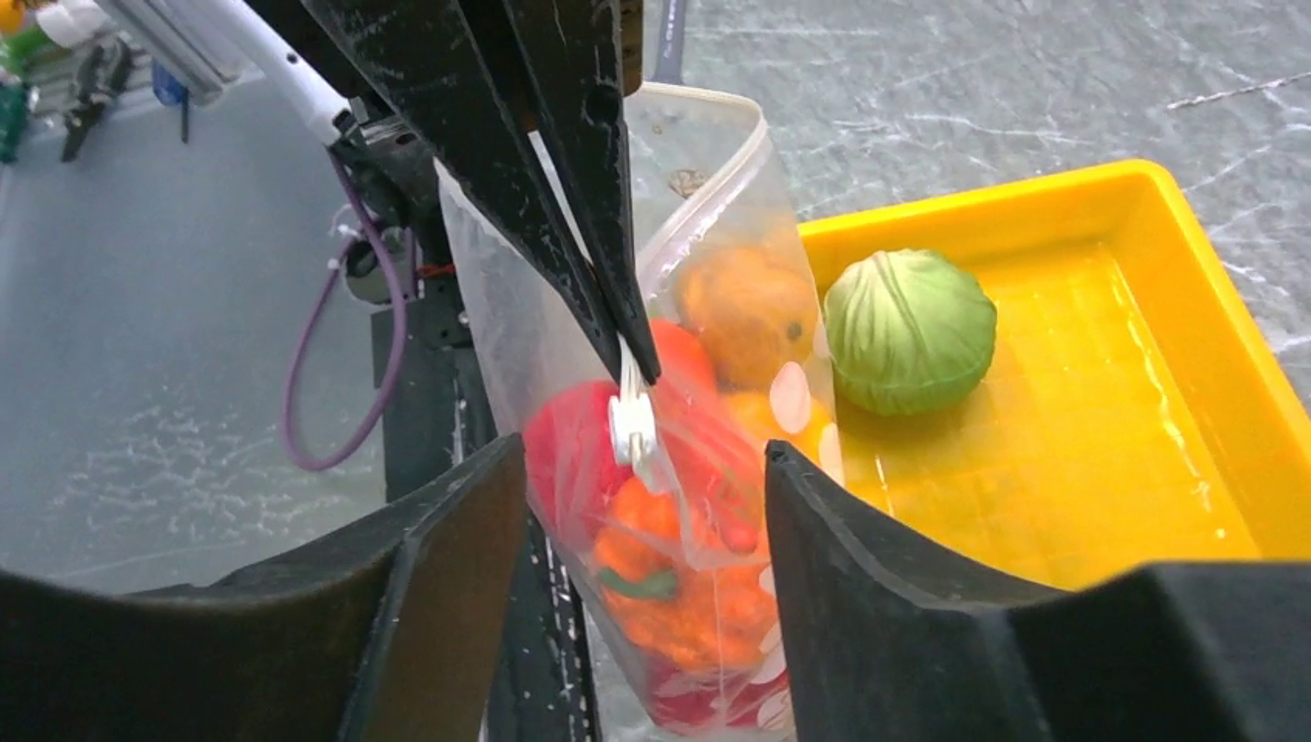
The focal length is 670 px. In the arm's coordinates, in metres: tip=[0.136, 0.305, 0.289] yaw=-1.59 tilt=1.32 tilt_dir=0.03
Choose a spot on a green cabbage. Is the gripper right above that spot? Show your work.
Green cabbage: pixel (906, 331)
Spot straight below the gripper: (642, 453)
Gap right in the image ≈ 0.103 m
Gap up in the image ≈ 0.125 m
Image right, in the arm's axes = (cos(yaw), sin(yaw)) = (cos(-1.59), sin(-1.59)) = (-0.019, -1.000)
Image up, in the arm's axes = (-sin(yaw), cos(yaw)) = (1.000, -0.019)
Move = gap right × image right + gap up × image up = 0.103 × (-0.019, -1.000) + 0.125 × (1.000, -0.019) = (0.123, -0.105) m
New position = tip + move = (0.136, 0.305) + (0.123, -0.105) = (0.259, 0.200) m
Length of the move = √(0.123² + (-0.105)²) = 0.162 m
Lined up (within 0.02 m)? 0.162 ≥ 0.02, so no
